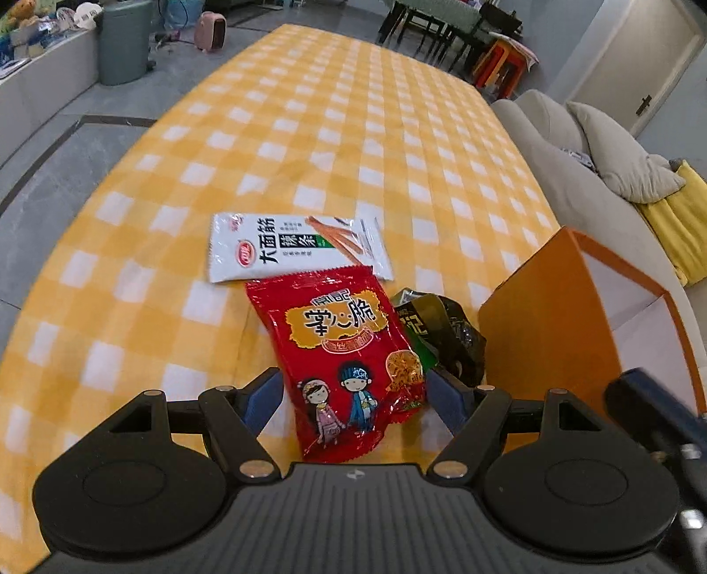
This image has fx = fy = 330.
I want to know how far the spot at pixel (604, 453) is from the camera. 0.053 meters
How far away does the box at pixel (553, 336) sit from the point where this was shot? 0.181 meters
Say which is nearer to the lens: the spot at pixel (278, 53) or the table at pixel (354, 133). the table at pixel (354, 133)
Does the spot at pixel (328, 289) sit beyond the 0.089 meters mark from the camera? yes
